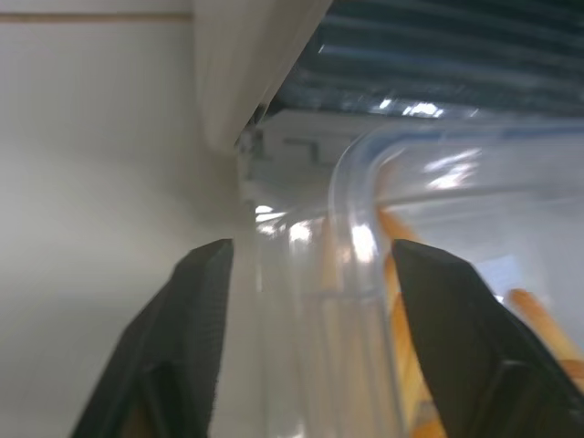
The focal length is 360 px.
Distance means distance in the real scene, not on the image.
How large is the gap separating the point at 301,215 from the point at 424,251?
0.076 m

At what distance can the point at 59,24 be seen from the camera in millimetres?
158

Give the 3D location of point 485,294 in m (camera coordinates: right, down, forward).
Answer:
(0.038, 0.014, 0.069)

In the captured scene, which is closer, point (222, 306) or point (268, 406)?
point (222, 306)

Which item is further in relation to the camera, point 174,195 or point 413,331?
point 174,195

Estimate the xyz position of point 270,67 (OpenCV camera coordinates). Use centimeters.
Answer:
(-0.6, -4.3, 10.1)

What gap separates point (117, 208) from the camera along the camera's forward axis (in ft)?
0.488

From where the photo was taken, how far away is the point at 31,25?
15.5 centimetres

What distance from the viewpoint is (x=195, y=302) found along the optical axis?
0.228 feet

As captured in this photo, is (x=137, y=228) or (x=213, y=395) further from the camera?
(x=137, y=228)

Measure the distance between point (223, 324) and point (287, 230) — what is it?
0.074 metres

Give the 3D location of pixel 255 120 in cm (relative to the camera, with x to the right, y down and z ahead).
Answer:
(-1.5, -4.0, 14.5)

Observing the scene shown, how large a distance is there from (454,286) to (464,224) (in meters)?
0.130

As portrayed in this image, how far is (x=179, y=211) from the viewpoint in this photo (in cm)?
15.3

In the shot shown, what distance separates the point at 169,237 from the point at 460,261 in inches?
4.49

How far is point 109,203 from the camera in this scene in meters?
0.148

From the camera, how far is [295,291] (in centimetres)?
15.8

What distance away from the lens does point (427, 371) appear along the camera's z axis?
81 millimetres

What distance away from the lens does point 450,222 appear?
184 millimetres

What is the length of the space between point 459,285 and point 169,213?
0.388 feet

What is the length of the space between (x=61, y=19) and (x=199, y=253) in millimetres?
146
